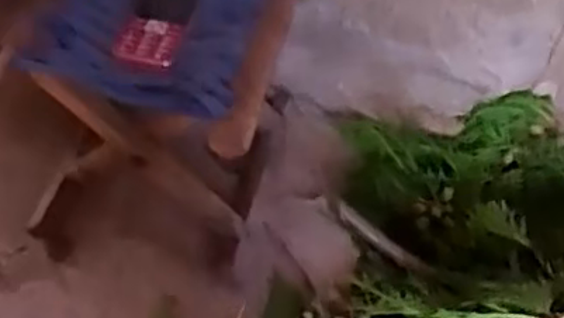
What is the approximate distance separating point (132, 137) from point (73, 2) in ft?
0.445

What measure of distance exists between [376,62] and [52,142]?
1.292 ft

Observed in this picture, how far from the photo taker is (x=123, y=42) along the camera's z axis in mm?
734

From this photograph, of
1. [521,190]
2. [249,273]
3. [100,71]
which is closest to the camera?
[100,71]

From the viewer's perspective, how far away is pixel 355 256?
0.896 metres

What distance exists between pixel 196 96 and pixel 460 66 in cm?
37.9

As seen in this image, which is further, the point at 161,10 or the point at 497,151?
the point at 497,151

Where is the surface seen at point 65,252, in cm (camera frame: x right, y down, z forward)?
(-22.7, 9.7, 87.9)

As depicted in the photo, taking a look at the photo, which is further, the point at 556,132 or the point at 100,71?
the point at 556,132

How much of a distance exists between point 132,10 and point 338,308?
1.154 feet

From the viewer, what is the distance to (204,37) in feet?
2.570

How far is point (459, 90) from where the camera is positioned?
3.219ft

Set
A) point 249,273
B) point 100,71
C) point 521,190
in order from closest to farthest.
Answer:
point 100,71, point 249,273, point 521,190

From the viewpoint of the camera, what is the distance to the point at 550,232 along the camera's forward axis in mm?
857

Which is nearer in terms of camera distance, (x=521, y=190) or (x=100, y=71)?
(x=100, y=71)

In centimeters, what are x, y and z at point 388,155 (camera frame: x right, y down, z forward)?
(12.5, -0.4, 96.1)

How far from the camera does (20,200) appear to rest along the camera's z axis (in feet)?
2.950

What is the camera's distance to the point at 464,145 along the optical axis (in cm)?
97.2

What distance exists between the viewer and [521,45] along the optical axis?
895 mm

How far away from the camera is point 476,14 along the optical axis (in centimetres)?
87.6

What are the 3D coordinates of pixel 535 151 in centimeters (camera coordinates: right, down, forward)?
(29.2, -0.9, 94.5)

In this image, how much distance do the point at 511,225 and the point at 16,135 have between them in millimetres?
549

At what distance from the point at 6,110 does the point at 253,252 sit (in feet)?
1.111
